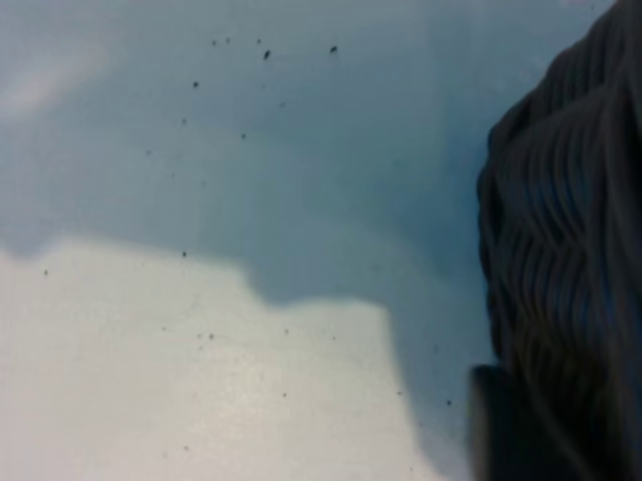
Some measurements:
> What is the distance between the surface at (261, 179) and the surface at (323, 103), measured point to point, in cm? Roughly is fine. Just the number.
3
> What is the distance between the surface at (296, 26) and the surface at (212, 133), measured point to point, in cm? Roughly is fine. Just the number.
4
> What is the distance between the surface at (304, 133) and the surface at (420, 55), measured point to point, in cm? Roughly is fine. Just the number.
5
